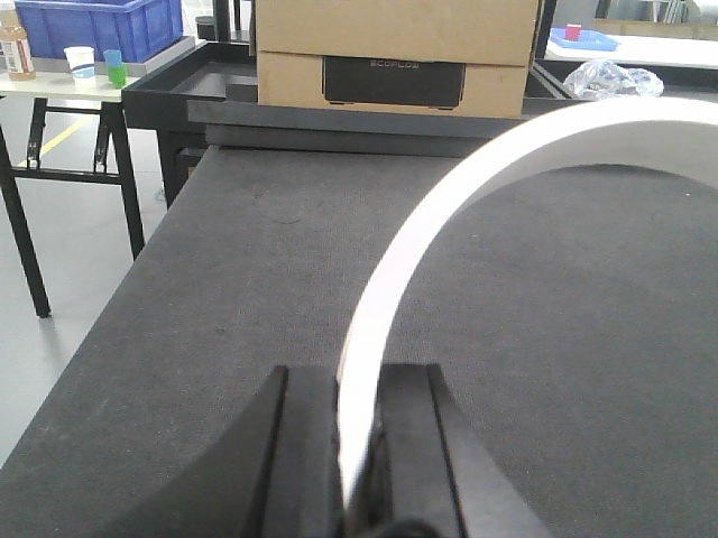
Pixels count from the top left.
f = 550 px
Say which is nearer to the lens: pixel (x=401, y=253) or pixel (x=642, y=442). Tell me briefly.
Should be pixel (x=401, y=253).

How far back from the lens is pixel (x=421, y=484)? I need it in centimetres. Answer in a sentence.
Pixel (x=421, y=484) sits about 7.4 cm away.

Find a PVC pipe. Give the pixel, then the depth in centimetres.
(x=387, y=279), 10.8 cm

What is the depth value of the dark mat @ (x=226, y=279)? I need it in centimetres. Tell me briefly.
65.2 cm, roughly.

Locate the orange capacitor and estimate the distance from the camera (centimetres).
The camera can't see the orange capacitor from here.

